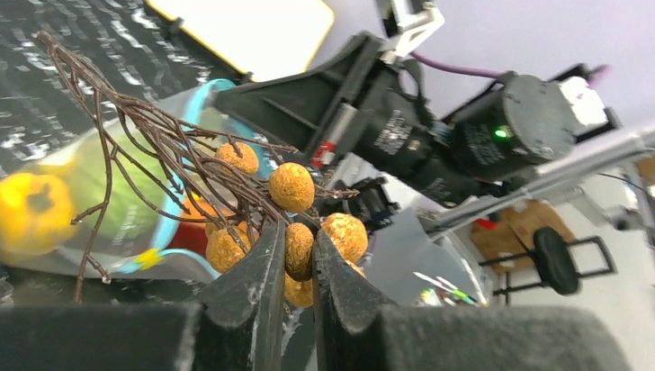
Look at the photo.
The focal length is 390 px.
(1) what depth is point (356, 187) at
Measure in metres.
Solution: 0.661 m
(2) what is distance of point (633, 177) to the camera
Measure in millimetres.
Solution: 851 mm
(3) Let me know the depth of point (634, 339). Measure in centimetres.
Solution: 223.6 cm
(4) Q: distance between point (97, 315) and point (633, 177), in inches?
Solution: 41.5 in
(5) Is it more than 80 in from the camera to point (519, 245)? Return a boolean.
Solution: True
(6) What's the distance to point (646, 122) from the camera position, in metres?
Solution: 0.724 m
